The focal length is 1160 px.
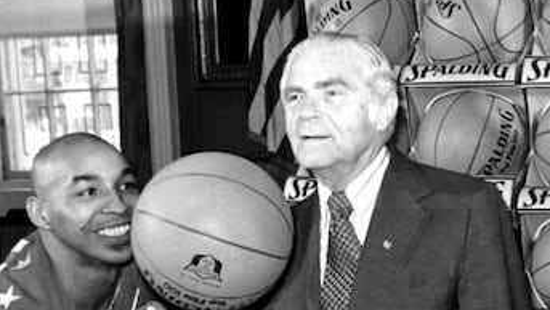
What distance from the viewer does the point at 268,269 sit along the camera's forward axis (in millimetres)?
2380

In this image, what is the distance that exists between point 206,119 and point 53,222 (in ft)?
13.9

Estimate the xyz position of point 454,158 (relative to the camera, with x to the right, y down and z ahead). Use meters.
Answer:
(0.53, 0.01, 3.43)

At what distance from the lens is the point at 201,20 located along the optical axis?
6717 mm

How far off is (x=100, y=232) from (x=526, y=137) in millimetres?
1484

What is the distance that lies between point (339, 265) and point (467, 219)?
28 cm

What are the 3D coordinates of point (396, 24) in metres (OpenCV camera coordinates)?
(0.38, -0.40, 3.60)

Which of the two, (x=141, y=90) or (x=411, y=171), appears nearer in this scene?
(x=411, y=171)

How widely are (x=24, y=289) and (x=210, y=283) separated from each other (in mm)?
420

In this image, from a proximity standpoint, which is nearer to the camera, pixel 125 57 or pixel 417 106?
pixel 417 106

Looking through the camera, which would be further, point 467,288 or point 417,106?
point 417,106

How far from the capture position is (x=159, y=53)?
6870mm

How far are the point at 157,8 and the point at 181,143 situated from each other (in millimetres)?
803

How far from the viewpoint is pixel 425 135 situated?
3.49 m

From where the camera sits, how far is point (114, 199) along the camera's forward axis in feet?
8.51

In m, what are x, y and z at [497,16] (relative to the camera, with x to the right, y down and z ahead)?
(0.66, -0.41, 3.46)

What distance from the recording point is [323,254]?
7.89 ft

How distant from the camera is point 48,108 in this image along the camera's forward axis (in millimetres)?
7791

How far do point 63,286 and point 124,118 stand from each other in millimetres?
4433

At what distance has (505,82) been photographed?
3372 mm

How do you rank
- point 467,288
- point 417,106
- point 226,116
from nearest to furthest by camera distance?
1. point 467,288
2. point 417,106
3. point 226,116

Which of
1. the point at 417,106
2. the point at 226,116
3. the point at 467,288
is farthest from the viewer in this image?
the point at 226,116

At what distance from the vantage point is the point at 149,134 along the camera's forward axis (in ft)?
22.7
